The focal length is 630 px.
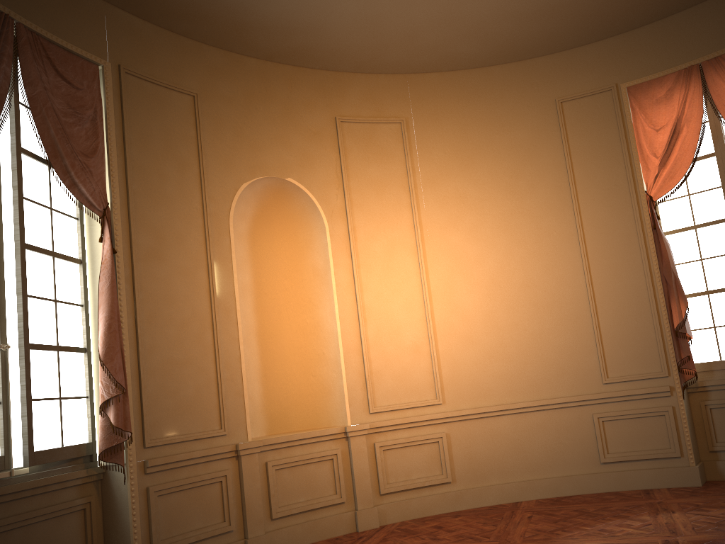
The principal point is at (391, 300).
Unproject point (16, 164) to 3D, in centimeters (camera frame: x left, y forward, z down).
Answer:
(231, 386, -84)

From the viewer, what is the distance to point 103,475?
427 cm

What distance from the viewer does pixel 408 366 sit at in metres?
5.83

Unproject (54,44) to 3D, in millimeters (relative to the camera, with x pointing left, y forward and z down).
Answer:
(2275, 4243, -1734)

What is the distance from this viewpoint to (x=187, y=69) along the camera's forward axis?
17.1ft

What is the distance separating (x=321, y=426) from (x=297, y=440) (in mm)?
504

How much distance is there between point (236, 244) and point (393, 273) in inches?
57.5

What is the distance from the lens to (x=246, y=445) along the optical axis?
486 centimetres

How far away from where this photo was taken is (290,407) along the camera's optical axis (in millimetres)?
5736

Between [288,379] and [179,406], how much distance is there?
1.33 m

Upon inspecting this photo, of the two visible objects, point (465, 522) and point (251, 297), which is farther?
point (251, 297)

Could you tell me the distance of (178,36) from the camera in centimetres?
520

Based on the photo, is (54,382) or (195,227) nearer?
(54,382)

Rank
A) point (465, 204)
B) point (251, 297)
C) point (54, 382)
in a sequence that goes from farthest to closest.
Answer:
point (465, 204), point (251, 297), point (54, 382)

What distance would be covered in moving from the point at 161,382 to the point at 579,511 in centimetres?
341

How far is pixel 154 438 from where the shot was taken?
4.38 meters

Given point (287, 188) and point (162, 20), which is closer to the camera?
point (162, 20)

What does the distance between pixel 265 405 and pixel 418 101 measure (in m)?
3.32

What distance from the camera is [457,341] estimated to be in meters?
5.97

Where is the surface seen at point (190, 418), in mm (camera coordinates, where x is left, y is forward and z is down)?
(1489, 4644, 867)

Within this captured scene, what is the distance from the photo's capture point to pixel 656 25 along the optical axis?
19.4 feet

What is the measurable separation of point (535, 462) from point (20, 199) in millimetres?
4641

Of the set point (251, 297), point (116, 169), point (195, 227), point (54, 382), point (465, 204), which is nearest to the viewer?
point (54, 382)
